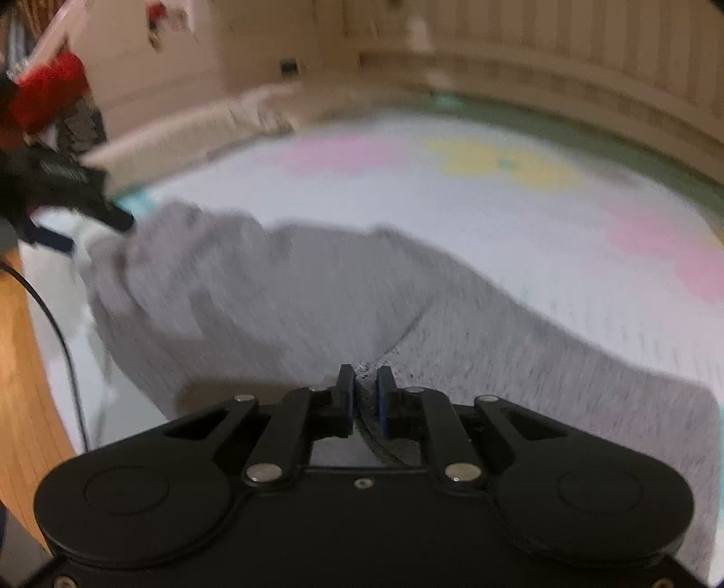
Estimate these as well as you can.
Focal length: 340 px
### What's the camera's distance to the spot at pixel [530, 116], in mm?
I'd estimate 964 millimeters.

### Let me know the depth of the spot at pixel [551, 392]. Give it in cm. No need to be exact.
19 centimeters from the camera.

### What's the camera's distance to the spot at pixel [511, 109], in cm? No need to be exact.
100 centimeters or so.

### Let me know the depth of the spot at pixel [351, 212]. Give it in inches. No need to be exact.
Somewhere near 16 inches.

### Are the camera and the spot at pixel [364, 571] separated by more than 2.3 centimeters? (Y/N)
Y.

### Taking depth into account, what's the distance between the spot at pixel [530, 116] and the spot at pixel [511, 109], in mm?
~77 millimeters

